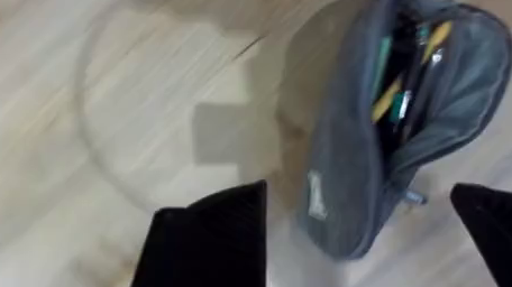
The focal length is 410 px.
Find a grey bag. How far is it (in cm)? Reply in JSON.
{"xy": [359, 177], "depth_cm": 29.1}
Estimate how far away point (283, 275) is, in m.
0.391
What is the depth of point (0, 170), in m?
0.342
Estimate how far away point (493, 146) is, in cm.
38.5
